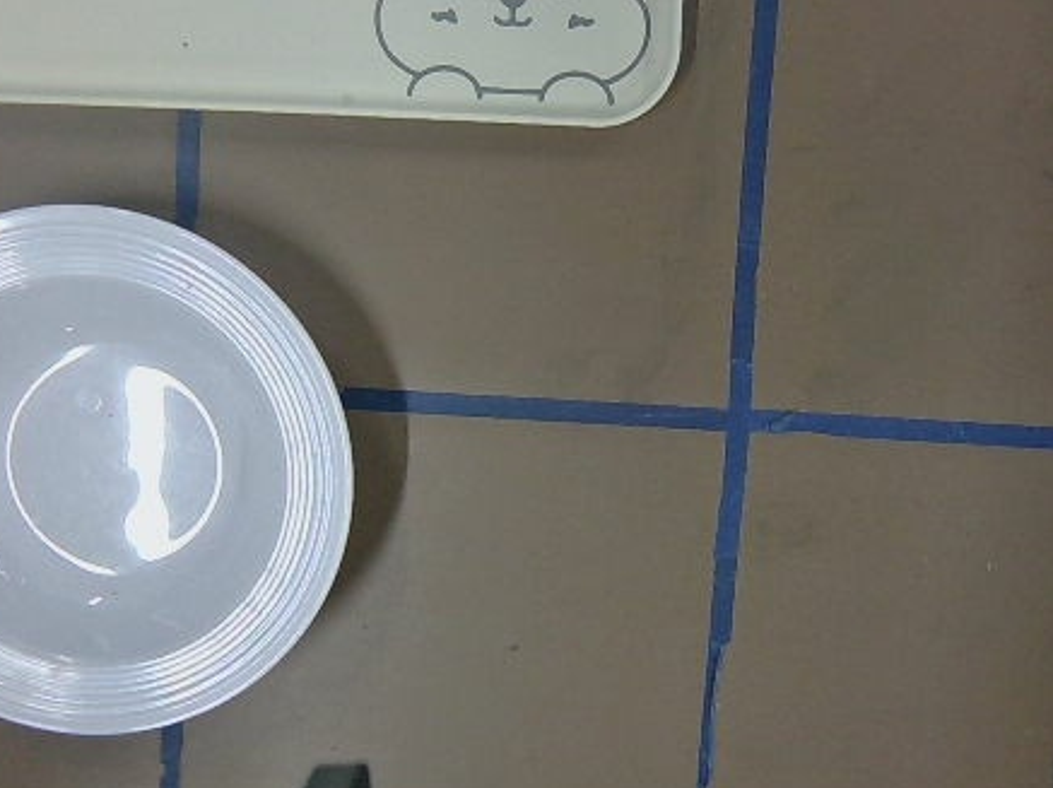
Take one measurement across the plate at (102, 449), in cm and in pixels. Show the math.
Actual span ≈ 22.3 cm
Edge pixels: (99, 208), (99, 733)
Apparent span = 733 - 208 = 525 px
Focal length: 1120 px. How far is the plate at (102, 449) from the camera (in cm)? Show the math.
Distance = focal length * actual span / apparent span = 1120 * 22.3 / 525 = 47.6 cm
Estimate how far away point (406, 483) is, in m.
0.498
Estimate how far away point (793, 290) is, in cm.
49.1
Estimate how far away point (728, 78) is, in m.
0.480
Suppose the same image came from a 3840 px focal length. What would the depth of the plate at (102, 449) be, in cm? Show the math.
Distance = focal length * actual span / apparent span = 3840 * 22.3 / 525 = 163.1 cm
